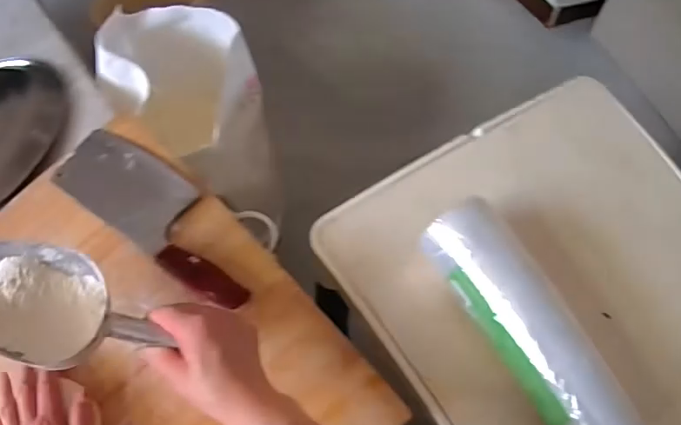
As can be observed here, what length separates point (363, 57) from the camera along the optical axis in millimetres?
1258

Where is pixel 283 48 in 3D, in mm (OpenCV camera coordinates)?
(-133, -413, 1283)

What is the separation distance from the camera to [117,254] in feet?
1.752

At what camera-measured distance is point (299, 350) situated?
1.593ft

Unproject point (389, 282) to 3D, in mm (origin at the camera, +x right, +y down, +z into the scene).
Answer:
(51, 73, 560)

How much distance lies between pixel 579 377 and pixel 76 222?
0.558m

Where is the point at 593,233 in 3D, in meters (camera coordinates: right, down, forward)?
(0.312, 0.010, 0.614)

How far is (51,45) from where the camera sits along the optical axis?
2.419ft

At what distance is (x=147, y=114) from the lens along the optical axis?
0.645m

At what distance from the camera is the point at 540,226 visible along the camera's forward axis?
61.6 cm

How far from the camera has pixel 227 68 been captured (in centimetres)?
66.8

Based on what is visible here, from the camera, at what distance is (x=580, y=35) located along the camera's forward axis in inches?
52.18

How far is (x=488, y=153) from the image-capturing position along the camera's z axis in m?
0.656
